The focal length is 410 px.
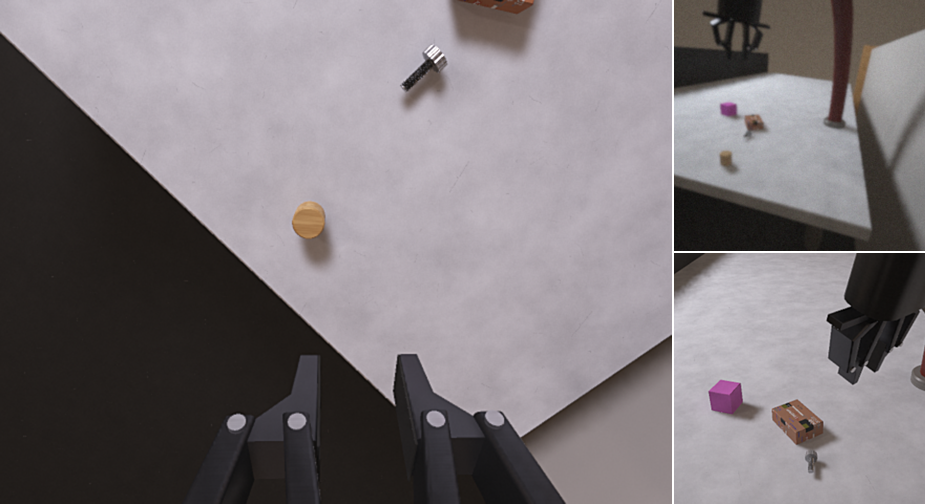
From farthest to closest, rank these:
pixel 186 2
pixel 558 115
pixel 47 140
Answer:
pixel 47 140 → pixel 558 115 → pixel 186 2

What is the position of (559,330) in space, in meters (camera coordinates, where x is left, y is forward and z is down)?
(-0.211, 0.386, 0.073)

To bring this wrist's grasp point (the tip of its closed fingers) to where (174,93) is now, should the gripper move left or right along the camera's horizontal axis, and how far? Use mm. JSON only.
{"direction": "left", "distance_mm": 133}

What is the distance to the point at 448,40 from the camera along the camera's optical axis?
31.2 centimetres

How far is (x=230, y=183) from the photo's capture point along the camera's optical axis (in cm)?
34.3

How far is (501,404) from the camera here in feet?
1.35

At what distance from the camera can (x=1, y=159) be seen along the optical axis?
1.02 meters

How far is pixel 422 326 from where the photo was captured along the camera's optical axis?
0.38 m

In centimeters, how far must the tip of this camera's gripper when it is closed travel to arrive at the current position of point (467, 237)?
25.7

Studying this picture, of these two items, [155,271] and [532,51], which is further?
[155,271]

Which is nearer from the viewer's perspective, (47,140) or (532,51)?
(532,51)

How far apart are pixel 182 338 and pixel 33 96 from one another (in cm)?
70.4

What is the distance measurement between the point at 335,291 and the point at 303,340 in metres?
0.83

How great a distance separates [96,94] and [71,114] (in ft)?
2.71

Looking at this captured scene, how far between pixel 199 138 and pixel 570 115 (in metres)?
0.30

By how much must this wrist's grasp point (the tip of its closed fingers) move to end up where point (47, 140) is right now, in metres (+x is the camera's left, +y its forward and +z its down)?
(0.710, 0.873, -0.309)

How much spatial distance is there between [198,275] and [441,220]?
0.89 metres

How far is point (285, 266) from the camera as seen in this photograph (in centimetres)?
36.5

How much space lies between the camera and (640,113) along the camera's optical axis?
328 mm

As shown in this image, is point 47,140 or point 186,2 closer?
point 186,2

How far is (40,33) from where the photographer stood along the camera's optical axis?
308 mm

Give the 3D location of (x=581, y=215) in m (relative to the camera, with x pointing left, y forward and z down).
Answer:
(-0.211, 0.353, -0.031)

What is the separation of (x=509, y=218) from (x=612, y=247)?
0.10 meters

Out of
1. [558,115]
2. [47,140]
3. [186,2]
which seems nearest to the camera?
[186,2]

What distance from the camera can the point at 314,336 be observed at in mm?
1169

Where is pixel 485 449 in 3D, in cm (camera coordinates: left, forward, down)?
(-3.8, 10.4, 5.0)
